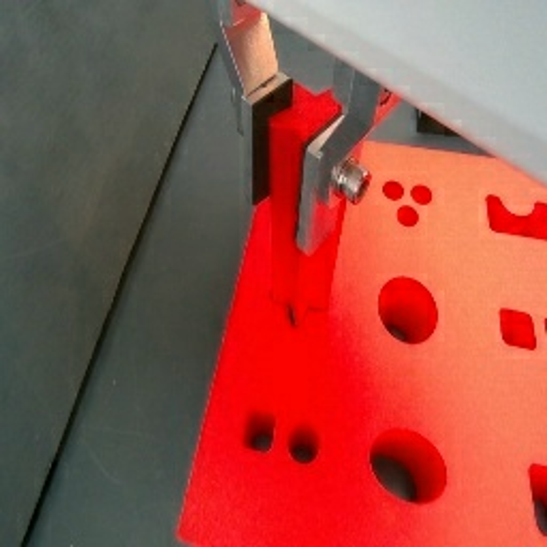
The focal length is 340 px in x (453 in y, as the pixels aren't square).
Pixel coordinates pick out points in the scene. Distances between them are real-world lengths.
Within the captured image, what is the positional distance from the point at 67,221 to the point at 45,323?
0.062m

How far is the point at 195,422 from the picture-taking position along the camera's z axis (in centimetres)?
23.4

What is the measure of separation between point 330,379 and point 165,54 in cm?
32.1

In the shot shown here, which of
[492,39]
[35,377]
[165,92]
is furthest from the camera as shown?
[165,92]

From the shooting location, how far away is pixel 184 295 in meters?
0.278

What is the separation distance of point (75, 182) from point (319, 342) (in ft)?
0.711

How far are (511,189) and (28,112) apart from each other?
0.360m

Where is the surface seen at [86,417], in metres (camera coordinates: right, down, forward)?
(-0.131, 0.077, 0.240)

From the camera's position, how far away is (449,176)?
0.245 metres

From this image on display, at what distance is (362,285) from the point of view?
0.212 m

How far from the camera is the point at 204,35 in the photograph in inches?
16.27

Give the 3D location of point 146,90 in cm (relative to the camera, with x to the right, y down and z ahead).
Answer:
(-12.2, -14.1, 33.7)

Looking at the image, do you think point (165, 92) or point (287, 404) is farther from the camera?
point (165, 92)

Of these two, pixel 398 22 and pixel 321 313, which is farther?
pixel 321 313

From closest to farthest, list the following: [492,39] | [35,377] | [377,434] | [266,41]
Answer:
[492,39] → [266,41] → [377,434] → [35,377]

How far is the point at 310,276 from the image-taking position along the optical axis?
0.179 meters

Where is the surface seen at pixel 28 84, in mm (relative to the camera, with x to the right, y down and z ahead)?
(-185, -111, 257)

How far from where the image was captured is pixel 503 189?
237 millimetres

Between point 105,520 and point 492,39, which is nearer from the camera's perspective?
point 492,39

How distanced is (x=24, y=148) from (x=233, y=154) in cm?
17.6

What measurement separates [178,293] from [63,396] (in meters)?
0.098

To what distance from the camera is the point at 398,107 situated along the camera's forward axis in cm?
35.9

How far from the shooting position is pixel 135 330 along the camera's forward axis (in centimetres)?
26.7
